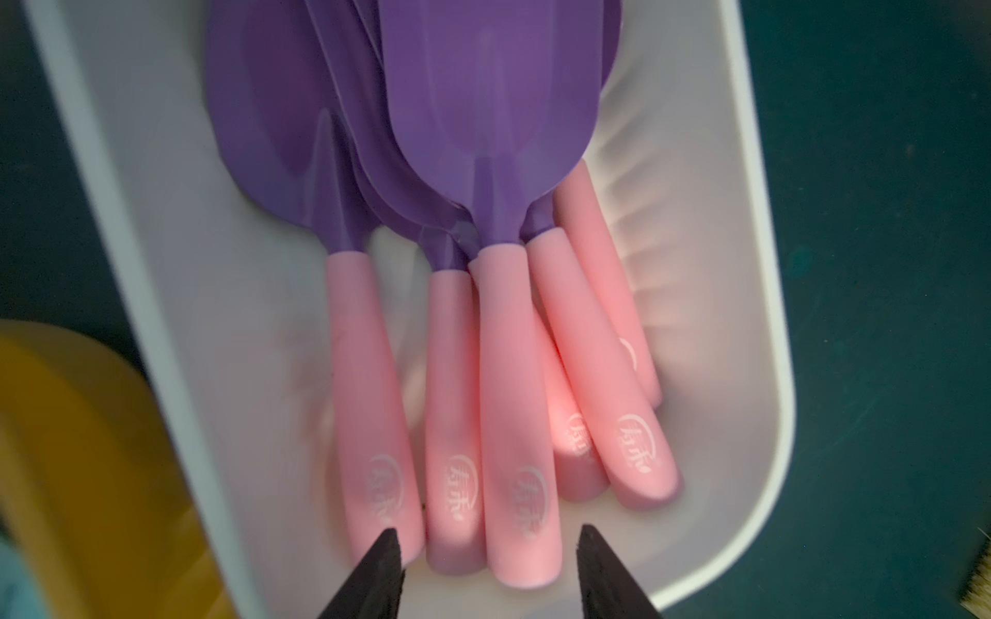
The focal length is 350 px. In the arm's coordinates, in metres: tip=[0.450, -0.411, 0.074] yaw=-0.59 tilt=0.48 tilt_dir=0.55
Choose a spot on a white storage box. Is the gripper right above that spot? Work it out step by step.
White storage box: pixel (750, 322)
Spot straight below the gripper: (478, 488)
Gap right in the image ~ 0.081 m
Gap up in the image ~ 0.052 m
Image right, in the arm's axes = (cos(yaw), sin(yaw)) = (cos(-0.59), sin(-0.59)) = (0.831, -0.556)
Image up, in the arm's axes = (-sin(yaw), cos(yaw)) = (0.556, 0.831)
Move = gap right * image right + gap up * image up = 0.081 * (0.831, -0.556) + 0.052 * (0.556, 0.831) = (0.096, -0.002) m
Target = tip + move = (0.450, -0.411) + (0.096, -0.002) = (0.546, -0.413) m
Distance to move = sqrt(0.096**2 + (-0.002)**2) = 0.096 m
Lined up (within 0.02 m)? 0.096 >= 0.02, so no
